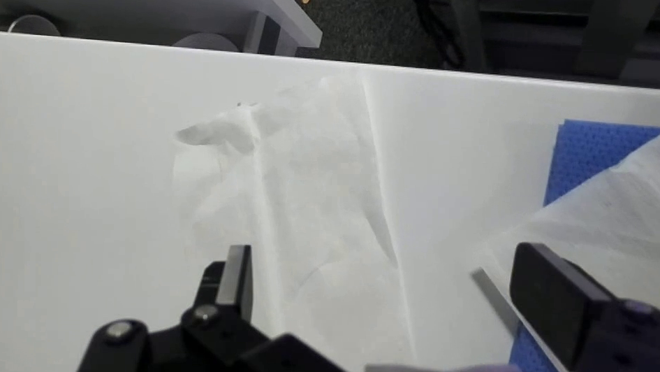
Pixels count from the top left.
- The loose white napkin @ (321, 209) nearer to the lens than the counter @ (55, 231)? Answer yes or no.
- yes
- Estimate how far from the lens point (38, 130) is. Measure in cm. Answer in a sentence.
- I'd estimate 41.9 centimetres.
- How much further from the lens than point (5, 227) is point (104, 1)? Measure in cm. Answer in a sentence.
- It's 15.7 centimetres deeper.
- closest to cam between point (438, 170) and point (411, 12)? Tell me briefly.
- Should be point (438, 170).
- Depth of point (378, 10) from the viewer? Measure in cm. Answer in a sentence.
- It's roughly 130.3 centimetres from the lens.
